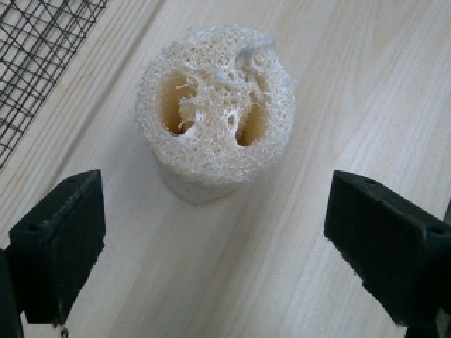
To grasp the pale round loofah sponge, the gripper must open about 6 centimetres.
The pale round loofah sponge lies at roughly 12 centimetres from the camera.
